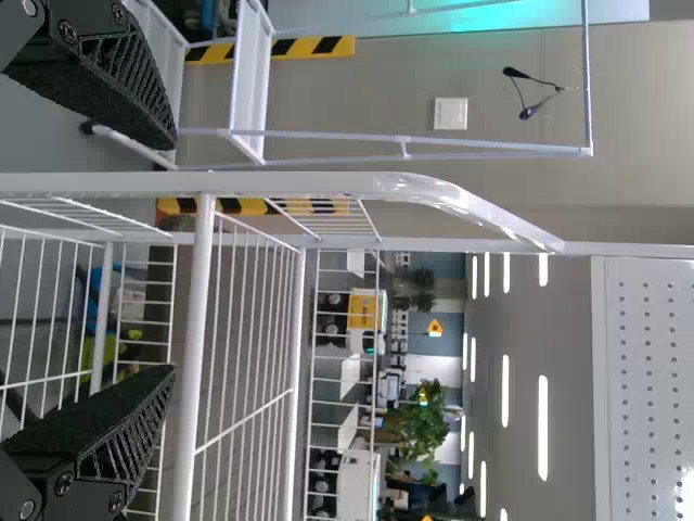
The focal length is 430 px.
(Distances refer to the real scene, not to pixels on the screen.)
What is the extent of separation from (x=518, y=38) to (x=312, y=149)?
34.46 inches

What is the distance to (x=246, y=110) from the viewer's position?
144.4 cm

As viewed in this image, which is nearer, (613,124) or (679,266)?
(679,266)

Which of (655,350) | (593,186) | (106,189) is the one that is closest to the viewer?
(106,189)

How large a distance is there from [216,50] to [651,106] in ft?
5.463

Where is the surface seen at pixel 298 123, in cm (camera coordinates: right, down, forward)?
(-18.7, -52.6, 168.1)

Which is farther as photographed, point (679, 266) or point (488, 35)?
point (488, 35)

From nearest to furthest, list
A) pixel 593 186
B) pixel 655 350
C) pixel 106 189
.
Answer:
pixel 106 189 → pixel 655 350 → pixel 593 186

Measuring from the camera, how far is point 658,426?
455 mm

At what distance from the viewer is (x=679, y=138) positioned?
1.423 m

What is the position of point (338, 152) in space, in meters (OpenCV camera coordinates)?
(-0.028, -0.396, 1.628)

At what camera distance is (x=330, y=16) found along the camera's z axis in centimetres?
173.6

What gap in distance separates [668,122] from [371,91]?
103.9 centimetres

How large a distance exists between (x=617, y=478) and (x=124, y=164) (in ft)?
5.390

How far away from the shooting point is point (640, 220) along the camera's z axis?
1.569 meters

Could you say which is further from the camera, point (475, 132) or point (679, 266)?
point (475, 132)

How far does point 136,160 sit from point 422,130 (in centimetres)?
108.1

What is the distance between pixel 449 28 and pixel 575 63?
0.480 m

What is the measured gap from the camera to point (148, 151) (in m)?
1.515

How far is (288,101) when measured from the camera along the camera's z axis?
1.703 meters

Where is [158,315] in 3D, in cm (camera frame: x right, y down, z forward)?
(-25.8, 8.1, 58.5)

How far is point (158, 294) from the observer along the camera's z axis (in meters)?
0.582

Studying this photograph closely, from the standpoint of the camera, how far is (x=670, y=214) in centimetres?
147.6
